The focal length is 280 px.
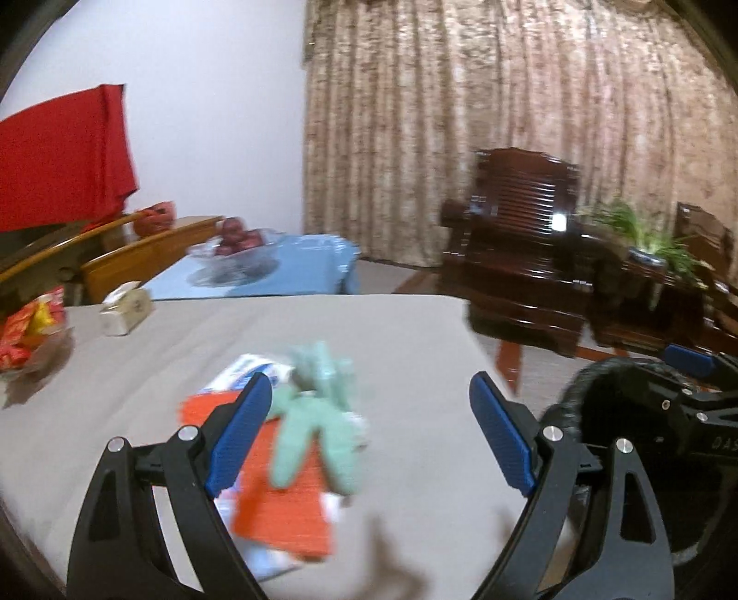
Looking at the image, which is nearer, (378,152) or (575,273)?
(575,273)

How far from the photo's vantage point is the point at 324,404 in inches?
9.33

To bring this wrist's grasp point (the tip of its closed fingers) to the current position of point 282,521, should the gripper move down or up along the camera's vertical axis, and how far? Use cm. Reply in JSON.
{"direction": "down", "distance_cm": 10.3}

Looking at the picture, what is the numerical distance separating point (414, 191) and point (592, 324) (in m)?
1.602

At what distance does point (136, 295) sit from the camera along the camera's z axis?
45.6 centimetres

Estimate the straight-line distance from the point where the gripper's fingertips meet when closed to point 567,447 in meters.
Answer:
0.091

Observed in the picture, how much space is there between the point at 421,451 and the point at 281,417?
0.461 ft

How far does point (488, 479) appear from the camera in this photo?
0.213 metres

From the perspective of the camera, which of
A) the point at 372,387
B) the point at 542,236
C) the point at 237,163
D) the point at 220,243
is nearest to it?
the point at 372,387

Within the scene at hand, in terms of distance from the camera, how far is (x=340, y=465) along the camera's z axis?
18.8 centimetres

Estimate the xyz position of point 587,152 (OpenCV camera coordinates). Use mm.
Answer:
(1475, -1028, 1302)

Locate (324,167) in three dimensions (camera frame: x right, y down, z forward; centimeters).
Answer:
(-42.0, -121.6, 233.0)

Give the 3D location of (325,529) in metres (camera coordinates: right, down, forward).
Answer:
(-0.030, 0.150, 0.143)

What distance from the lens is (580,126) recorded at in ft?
4.135

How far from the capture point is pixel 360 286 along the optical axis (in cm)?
192.0

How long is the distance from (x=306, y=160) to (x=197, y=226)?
59.37 inches

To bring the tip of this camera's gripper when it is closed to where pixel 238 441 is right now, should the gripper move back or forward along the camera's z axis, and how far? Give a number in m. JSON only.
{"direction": "back", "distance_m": 0.056}

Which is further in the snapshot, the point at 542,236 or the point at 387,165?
the point at 387,165

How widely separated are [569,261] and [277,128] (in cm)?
230.8

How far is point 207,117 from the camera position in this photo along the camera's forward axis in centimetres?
134.3

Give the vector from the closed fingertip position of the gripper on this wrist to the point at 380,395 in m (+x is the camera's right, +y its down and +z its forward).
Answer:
(0.011, 0.075, 0.194)

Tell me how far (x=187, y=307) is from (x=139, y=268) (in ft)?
2.625

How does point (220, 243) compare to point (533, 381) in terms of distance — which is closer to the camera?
point (220, 243)

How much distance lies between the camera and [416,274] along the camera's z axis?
2.158m

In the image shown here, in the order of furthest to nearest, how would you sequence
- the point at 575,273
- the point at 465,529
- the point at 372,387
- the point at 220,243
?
the point at 575,273
the point at 220,243
the point at 372,387
the point at 465,529

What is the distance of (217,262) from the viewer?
23.30 inches

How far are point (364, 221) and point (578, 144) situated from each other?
183.2 cm
